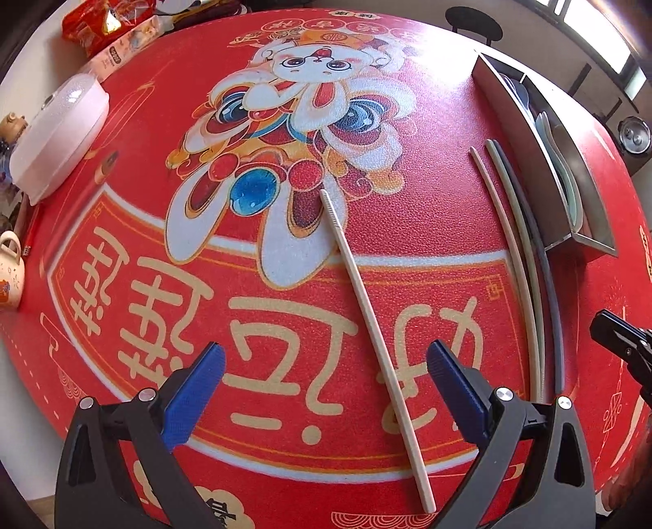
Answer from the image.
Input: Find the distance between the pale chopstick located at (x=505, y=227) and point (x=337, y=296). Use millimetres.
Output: 133
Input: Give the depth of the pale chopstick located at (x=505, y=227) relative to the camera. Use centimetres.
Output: 14.6
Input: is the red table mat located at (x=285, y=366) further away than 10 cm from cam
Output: yes
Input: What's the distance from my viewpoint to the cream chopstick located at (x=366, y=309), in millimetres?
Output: 133
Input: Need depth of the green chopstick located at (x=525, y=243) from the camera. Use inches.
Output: 5.6
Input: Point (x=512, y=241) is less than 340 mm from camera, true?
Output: yes
